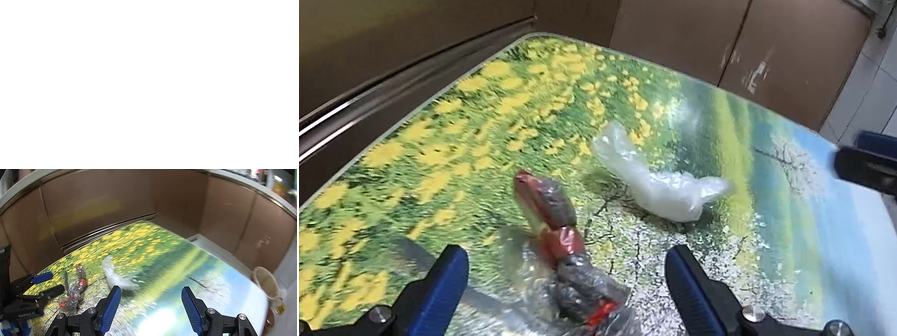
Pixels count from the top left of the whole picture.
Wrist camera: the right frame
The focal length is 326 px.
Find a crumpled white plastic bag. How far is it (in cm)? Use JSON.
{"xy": [659, 184], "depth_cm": 21.2}
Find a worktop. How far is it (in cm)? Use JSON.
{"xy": [477, 123], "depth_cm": 27.4}
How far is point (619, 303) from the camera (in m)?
0.147
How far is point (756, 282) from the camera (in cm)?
18.9
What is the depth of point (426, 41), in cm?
40.0
